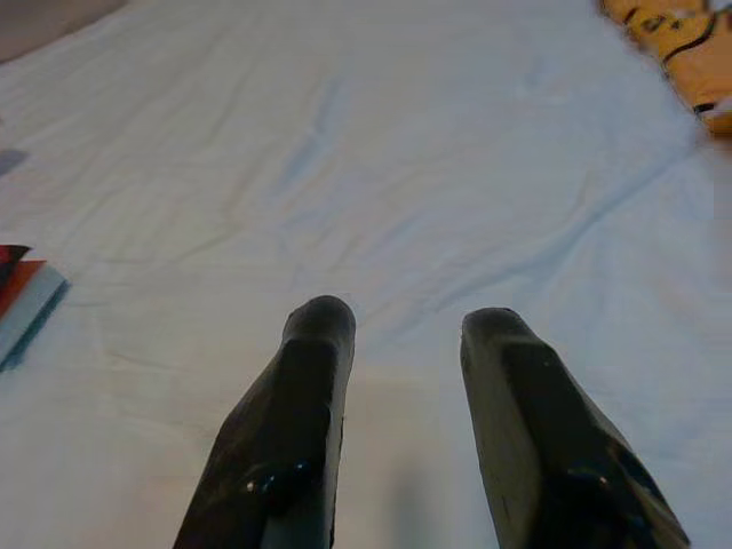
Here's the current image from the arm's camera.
point (x=45, y=337) compared to point (x=328, y=318), nearer	point (x=328, y=318)
camera-to-point (x=594, y=143) distance	278 millimetres
point (x=410, y=134) observed depth	316 millimetres
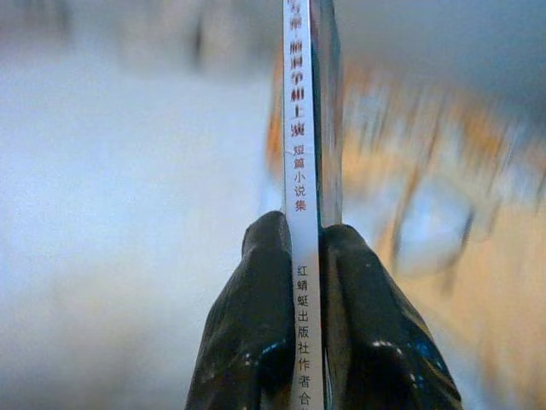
point (x=350, y=304) compared to point (x=111, y=203), nearer	point (x=350, y=304)
camera-to-point (x=270, y=184) distance	465 millimetres
point (x=383, y=152) observed depth	475 millimetres
